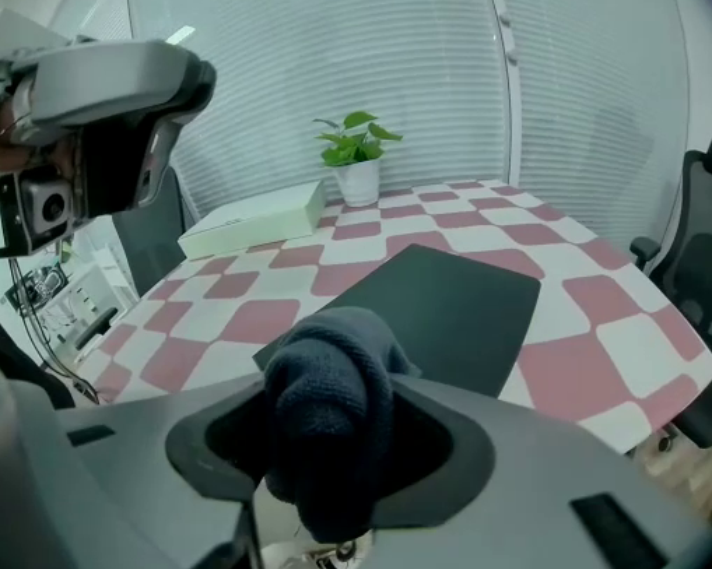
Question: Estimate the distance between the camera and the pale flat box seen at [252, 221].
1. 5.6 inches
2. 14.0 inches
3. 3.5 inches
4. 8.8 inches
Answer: 2

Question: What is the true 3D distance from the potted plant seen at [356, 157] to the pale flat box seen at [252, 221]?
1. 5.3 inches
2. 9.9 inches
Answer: 2

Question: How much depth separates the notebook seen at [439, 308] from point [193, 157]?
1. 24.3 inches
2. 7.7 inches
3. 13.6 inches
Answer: 3

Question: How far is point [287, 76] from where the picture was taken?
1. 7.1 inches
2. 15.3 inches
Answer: 2

